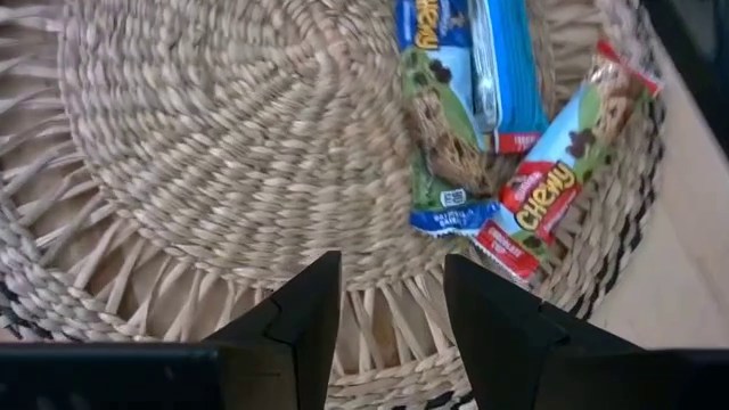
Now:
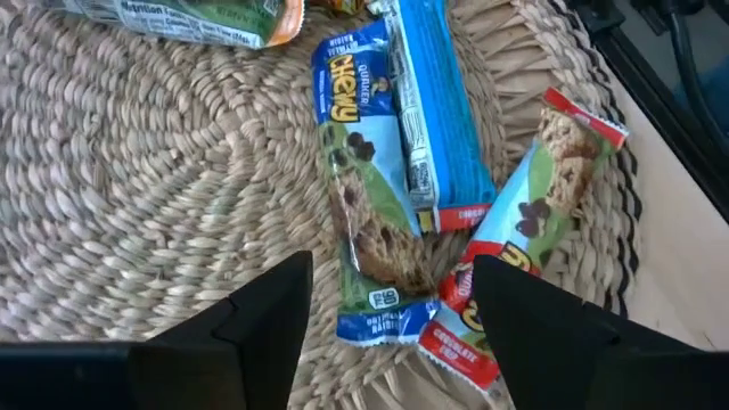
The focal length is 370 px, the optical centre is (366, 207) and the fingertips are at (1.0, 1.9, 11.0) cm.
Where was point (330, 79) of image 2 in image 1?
[415, 10]
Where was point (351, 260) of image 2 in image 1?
[426, 165]
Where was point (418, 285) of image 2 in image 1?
[484, 188]
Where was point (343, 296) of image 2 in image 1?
[415, 196]
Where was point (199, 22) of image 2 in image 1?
out of view
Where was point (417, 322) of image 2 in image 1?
[478, 220]
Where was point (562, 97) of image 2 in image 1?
[610, 48]
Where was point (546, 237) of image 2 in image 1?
[589, 160]
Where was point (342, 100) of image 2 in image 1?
[424, 30]
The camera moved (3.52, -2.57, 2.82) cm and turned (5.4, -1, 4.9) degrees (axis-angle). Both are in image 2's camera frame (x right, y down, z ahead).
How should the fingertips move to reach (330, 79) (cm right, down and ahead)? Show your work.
In image 1: (415, 10)
Lens distortion: small
Without the rotation = (415, 10) rotated by (-5.4, 1, -4.9) degrees = (404, 49)
Disparity in x = 404 - 330 = 74 px
Pixels from centre = 404 - 366 = 38 px
Depth = (focal length * move right - pixels from centre * move ahead) / disparity = (370 * 3.52 - 38 * 2.82) / 74 = (1302.4 - 107.16) / 74 = 1195.24 / 74 = 16.2 cm
Right of the camera = (x - centre x) * depth / focal length = (330 - 366) * 16.2 / 370 = -1.6 cm
Down from the camera = (y - centre y) * depth / focal length = (79 - 207) * 16.2 / 370 = -5.6 cm
Offset = (right, down, depth) - fingertips = (-1.6, -5.6, 16.2) - (1.0, 1.9, 11.0) = (-2.6, -7.5, 5.2) cm
Would the fingertips close on that exact spot? no
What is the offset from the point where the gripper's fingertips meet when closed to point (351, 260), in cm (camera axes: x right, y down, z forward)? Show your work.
In image 1: (426, 165)
Lens distortion: small
Without the rotation = (426, 165) rotated by (-5.4, 1, -4.9) degrees = (430, 195)
Disparity in x = 430 - 351 = 79 px
Pixels from centre = 430 - 366 = 64 px
Depth = (focal length * move right - pixels from centre * move ahead) / disparity = (370 * 3.52 - 64 * 2.82) / 79 = (1302.4 - 180.48) / 79 = 1121.92 / 79 = 14.2 cm
Right of the camera = (x - centre x) * depth / focal length = (351 - 366) * 14.2 / 370 = -0.6 cm
Down from the camera = (y - centre y) * depth / focal length = (260 - 207) * 14.2 / 370 = 2.0 cm
Offset = (right, down, depth) - fingertips = (-0.6, 2.0, 14.2) - (1.0, 1.9, 11.0) = (-1.6, 0.1, 3.2) cm
Would the fingertips close on that exact spot? no
